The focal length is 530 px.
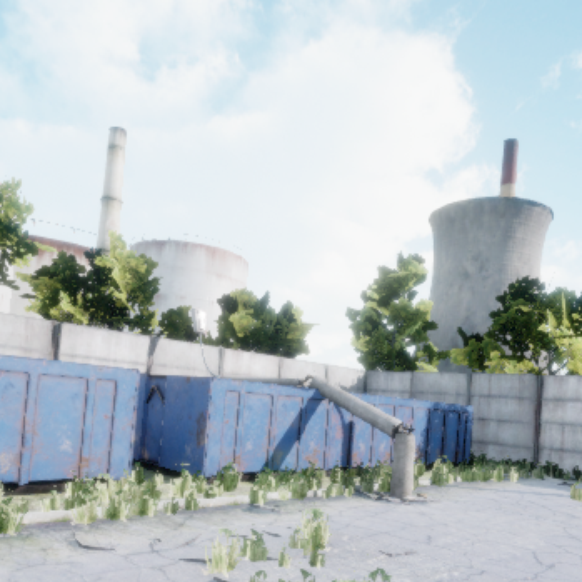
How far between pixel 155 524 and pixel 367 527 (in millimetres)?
3335

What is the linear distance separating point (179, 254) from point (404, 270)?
3306 centimetres

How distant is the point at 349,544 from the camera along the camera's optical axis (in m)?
6.75

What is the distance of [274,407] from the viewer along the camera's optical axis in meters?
12.3

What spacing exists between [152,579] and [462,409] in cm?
1537

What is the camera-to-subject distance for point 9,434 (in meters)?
8.50

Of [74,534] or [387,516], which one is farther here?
[387,516]

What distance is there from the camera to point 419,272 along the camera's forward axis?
94.2 feet

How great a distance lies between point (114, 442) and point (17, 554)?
4067 millimetres

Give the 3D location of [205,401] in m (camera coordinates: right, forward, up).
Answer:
(-1.80, 11.10, -2.40)

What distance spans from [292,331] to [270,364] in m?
4.87

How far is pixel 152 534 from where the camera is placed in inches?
267

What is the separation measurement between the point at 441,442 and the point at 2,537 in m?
14.3

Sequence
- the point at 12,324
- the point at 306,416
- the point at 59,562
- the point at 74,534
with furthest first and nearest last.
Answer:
1. the point at 12,324
2. the point at 306,416
3. the point at 74,534
4. the point at 59,562

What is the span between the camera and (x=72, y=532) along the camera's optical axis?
21.6 ft

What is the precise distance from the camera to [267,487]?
10.1m

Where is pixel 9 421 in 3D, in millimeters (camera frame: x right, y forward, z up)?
(-4585, 8529, -2171)

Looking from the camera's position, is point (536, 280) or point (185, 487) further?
point (536, 280)

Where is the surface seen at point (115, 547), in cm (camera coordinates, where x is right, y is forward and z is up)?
(-211, 600, -310)

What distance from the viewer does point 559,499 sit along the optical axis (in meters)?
12.8

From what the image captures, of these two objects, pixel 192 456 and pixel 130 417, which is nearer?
pixel 130 417

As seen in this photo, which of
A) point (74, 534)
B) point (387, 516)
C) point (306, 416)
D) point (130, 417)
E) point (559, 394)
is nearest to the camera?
point (74, 534)

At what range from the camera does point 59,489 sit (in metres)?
9.01
